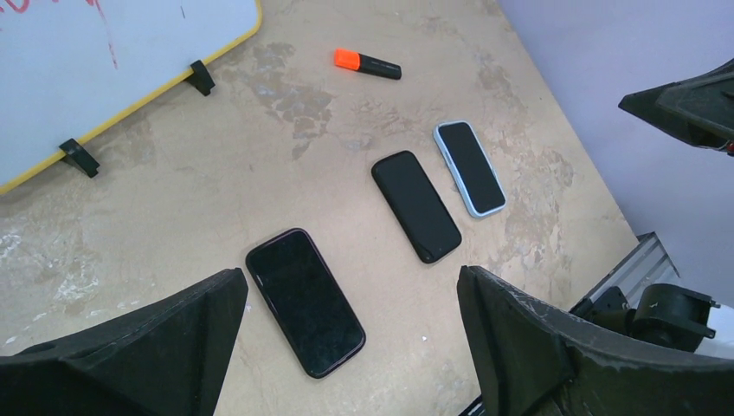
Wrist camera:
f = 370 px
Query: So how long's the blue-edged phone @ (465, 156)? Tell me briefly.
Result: Judging from the image, the blue-edged phone @ (465, 156) is about 15.4 centimetres long.
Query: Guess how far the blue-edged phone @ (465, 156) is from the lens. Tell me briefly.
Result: The z-distance from the camera to the blue-edged phone @ (465, 156) is 56.5 centimetres.
